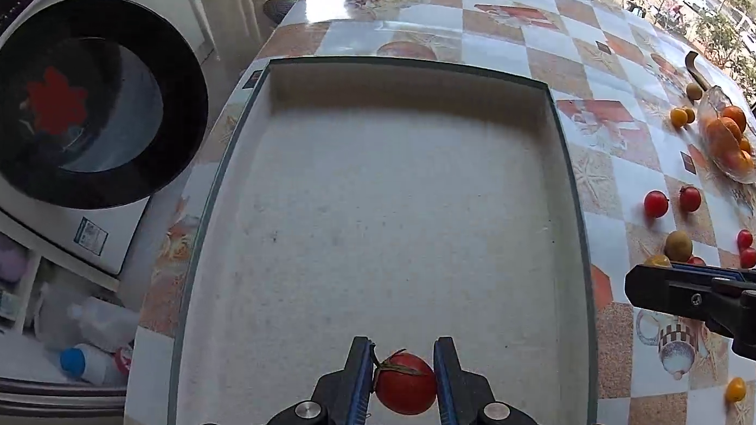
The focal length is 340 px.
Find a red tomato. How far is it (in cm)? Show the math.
Pixel: (404, 381)
Endpoints: (380, 402), (430, 367)
Apparent span = sqrt((430 - 380)^2 + (402 - 367)^2) = 61 px
Actual span: about 2.1 cm
Distance from the camera = focal length * actual span / apparent span = 340 * 2.1 / 61 = 11.7 cm
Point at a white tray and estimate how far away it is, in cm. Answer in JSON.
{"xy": [398, 202], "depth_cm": 20.0}
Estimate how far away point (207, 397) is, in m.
0.15
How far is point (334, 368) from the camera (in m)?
0.17
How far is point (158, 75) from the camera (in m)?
0.35
